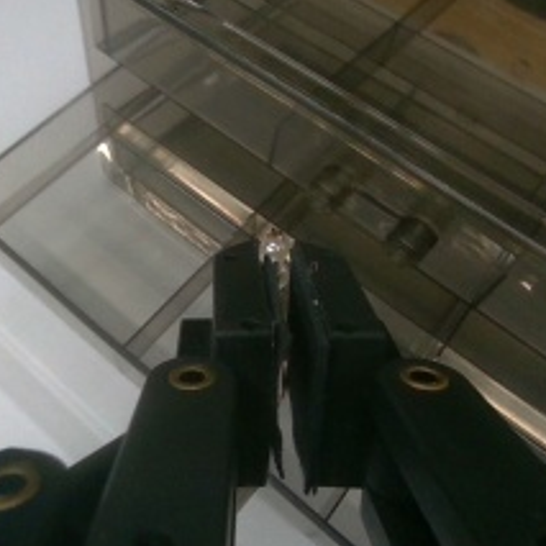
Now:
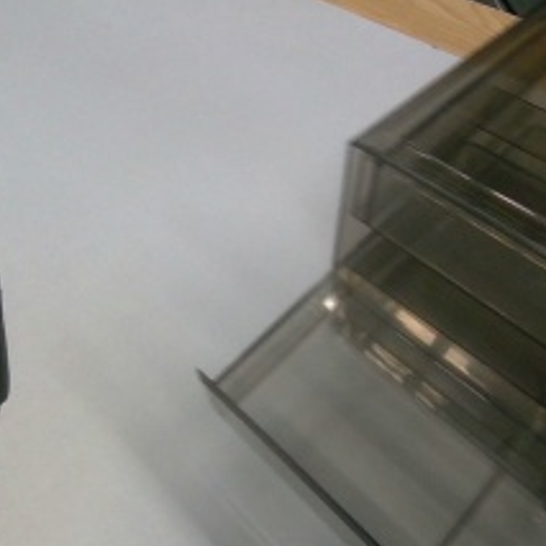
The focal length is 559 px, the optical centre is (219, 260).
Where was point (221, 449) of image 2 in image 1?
out of view
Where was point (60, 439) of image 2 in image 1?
out of view
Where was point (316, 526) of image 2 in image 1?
[79, 347]
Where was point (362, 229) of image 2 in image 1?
[107, 61]
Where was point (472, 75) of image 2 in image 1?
out of view
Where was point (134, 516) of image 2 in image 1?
out of view
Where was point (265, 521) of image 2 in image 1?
[31, 346]
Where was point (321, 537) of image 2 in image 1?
[83, 355]
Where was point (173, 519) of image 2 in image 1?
out of view
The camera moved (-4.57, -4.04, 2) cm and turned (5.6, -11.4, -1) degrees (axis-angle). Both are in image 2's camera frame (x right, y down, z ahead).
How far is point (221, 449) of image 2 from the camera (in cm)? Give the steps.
Same point in image 1: out of view, so can't triangulate
Depth ≈ 21.5 cm
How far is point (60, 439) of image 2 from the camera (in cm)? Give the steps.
Same point in image 1: out of view, so can't triangulate
Depth ≈ 22.3 cm
